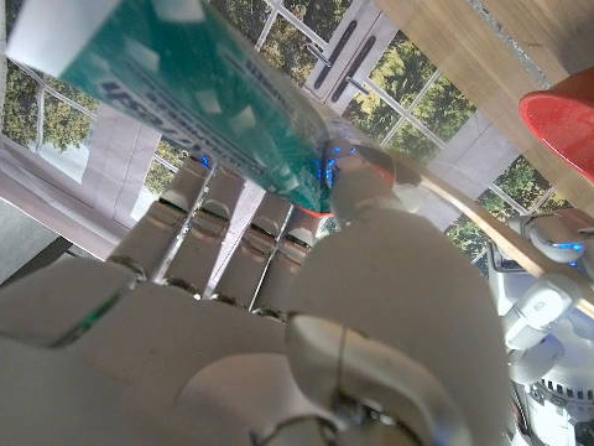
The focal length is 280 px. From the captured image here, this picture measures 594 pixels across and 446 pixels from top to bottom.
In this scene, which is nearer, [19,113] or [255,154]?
[255,154]

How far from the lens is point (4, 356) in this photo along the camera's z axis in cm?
4.4

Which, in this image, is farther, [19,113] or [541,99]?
[19,113]

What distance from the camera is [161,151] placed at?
0.65 meters

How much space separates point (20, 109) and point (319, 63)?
28.37 inches

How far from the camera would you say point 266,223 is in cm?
12.5

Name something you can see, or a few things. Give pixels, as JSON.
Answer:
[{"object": "spoon", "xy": [484, 223]}, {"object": "teal toothpaste tube", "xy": [201, 87]}]

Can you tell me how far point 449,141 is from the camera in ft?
2.14

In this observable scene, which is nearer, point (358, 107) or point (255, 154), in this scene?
point (255, 154)

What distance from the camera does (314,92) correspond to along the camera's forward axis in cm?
59.7

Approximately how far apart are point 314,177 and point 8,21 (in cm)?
86.3

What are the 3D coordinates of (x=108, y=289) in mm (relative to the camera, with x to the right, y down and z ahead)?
(-46, 15, 63)

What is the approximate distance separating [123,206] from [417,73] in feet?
2.51

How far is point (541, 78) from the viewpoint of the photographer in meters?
0.36

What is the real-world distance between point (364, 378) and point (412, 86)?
65.6 cm

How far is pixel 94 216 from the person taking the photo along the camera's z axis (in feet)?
2.40

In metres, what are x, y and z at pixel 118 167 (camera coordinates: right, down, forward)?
(-0.464, -0.132, 0.671)

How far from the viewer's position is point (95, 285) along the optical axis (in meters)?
0.06
